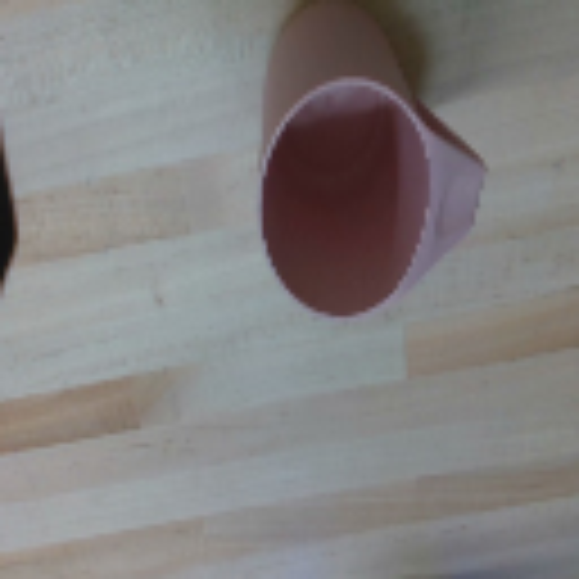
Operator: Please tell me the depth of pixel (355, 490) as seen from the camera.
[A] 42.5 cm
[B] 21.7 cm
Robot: A
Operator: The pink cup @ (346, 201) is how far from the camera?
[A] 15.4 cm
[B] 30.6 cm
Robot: B
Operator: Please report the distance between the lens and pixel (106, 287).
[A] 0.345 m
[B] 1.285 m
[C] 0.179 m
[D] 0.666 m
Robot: A
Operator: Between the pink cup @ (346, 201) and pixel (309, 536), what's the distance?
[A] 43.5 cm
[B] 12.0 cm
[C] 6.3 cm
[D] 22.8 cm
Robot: D
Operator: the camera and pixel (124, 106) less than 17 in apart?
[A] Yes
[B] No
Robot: A
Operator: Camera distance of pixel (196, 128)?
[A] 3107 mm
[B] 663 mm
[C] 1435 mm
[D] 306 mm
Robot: D
